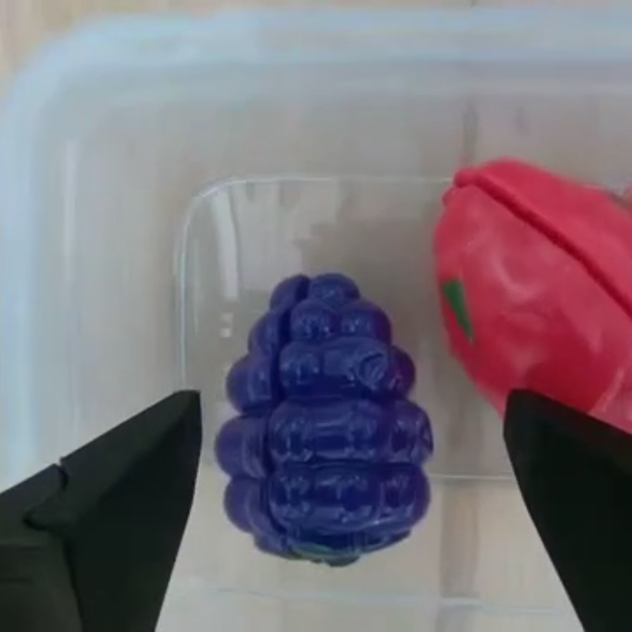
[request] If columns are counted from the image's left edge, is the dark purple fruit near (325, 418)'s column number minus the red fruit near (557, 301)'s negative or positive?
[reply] negative
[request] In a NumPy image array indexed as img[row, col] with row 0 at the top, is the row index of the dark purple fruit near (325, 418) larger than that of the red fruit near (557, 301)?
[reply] yes
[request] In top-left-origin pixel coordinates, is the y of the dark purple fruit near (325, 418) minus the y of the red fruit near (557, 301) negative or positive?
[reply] positive
